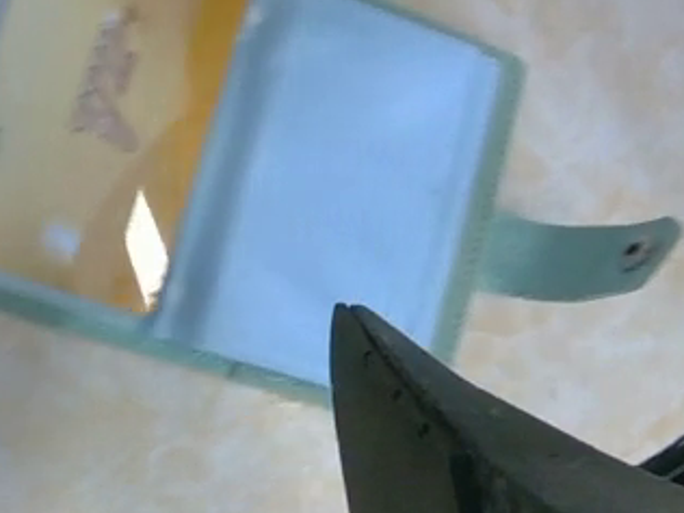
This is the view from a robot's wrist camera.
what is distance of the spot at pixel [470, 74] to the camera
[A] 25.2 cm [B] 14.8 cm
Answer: [A]
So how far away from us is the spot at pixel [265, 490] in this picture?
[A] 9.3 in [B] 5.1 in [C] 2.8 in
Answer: [A]
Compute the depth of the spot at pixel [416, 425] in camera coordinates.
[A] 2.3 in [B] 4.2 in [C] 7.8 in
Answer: [B]
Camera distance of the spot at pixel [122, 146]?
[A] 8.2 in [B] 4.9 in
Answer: [A]
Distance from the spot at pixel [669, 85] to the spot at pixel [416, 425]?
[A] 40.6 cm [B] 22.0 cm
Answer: [B]
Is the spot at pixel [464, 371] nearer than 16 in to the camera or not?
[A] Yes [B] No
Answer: [A]
